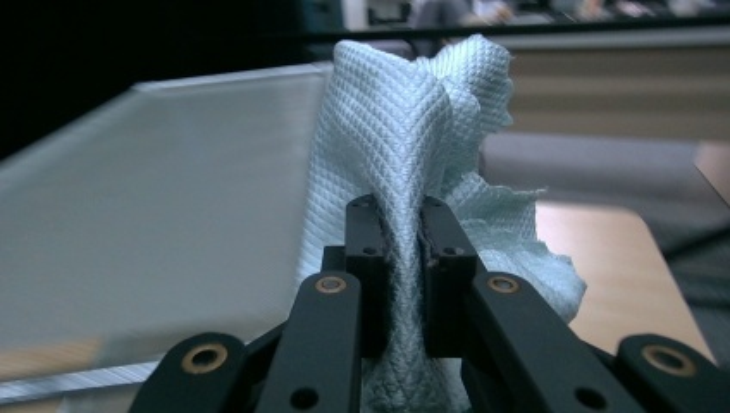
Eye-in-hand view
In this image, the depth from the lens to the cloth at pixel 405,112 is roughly 10.5 cm.
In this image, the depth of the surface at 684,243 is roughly 125.0 cm.
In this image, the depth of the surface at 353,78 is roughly 12.0 cm.
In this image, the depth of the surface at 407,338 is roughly 8.0 cm.
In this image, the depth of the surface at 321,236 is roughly 12.8 cm.
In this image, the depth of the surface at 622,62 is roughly 134.7 cm.
